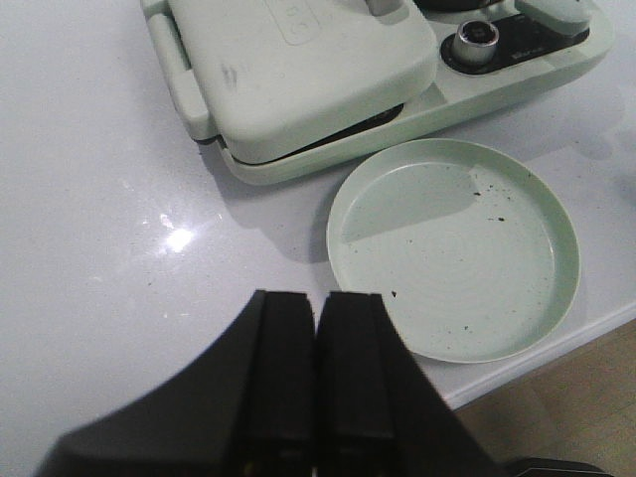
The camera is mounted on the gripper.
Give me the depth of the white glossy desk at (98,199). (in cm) Somewhere near 41.4 cm.
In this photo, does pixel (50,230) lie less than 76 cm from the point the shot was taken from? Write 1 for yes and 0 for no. 1
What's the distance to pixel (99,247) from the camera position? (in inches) I'd estimate 15.4 in.
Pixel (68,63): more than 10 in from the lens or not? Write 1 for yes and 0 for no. 1
